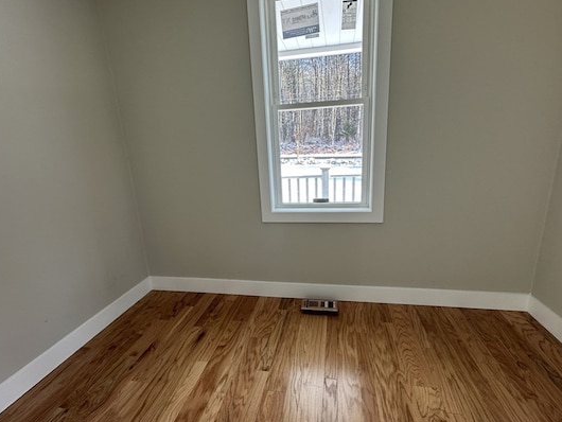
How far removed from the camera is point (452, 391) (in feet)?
4.14

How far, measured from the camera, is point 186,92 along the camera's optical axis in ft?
6.14

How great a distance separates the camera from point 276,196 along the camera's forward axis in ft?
6.61

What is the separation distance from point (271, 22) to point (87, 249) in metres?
1.89

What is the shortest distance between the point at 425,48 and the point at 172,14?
1597 millimetres

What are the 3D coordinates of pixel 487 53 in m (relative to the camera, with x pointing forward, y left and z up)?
(1.51, -1.16, 0.89)

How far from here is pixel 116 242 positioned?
196 cm

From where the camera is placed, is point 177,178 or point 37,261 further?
point 177,178

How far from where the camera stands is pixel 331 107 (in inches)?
72.2

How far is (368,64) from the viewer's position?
1.71m

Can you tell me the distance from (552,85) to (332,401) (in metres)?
2.04

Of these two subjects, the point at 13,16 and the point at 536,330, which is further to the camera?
the point at 536,330

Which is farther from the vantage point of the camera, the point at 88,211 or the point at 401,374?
the point at 88,211

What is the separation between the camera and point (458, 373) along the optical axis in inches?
53.5

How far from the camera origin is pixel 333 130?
1885 mm

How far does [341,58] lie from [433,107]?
25.8 inches

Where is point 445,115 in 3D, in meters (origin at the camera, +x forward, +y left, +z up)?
(1.63, -1.00, 0.58)

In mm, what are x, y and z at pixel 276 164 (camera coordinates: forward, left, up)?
(1964, 34, 337)

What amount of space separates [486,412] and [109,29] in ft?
9.91

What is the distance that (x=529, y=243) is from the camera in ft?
5.64

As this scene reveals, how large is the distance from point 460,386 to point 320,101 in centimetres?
178
